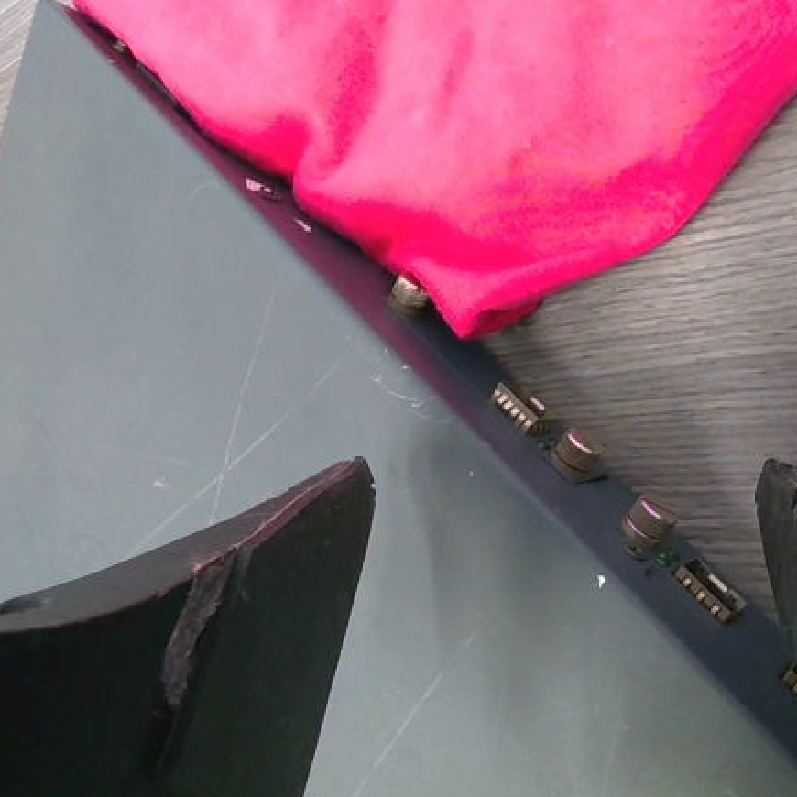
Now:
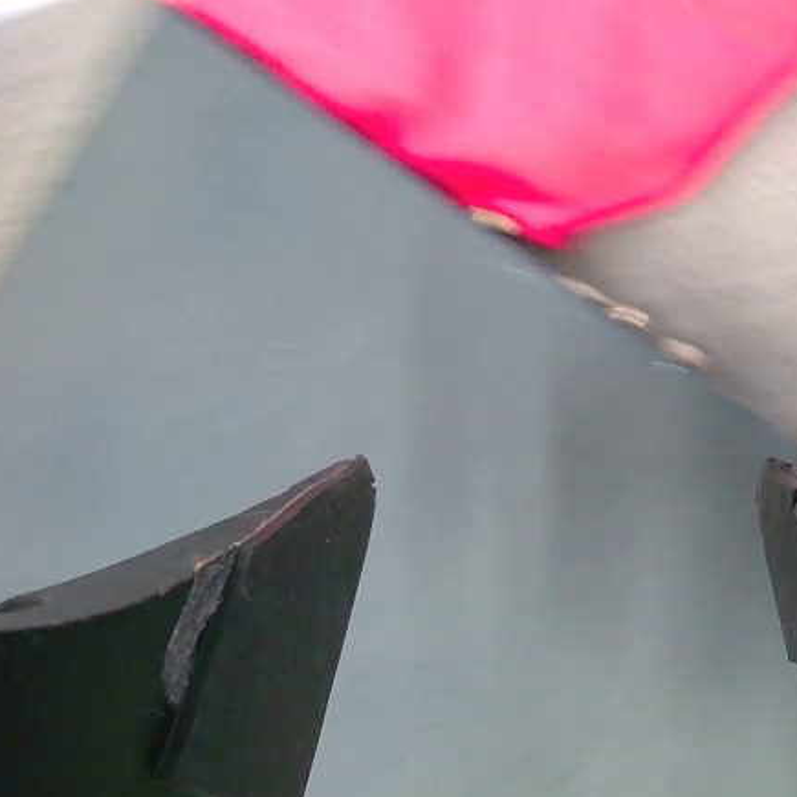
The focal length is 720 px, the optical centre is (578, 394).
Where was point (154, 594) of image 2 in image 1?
on the gripper
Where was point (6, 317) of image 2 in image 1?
out of view
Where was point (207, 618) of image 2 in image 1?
on the gripper
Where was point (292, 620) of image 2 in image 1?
on the gripper
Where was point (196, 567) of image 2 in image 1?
on the gripper
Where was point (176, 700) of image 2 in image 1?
on the gripper
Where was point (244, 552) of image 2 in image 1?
on the gripper
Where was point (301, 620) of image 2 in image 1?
on the gripper
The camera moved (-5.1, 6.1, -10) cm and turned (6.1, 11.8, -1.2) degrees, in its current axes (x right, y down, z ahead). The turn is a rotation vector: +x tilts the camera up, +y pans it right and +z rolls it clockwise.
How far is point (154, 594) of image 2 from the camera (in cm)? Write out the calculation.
Match in image 1: it moves with the camera, so can't triangulate
Estimated depth: about 7.8 cm
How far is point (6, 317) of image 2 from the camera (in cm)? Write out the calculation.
Match in image 1: out of view, so can't triangulate
Estimated depth: about 34.1 cm
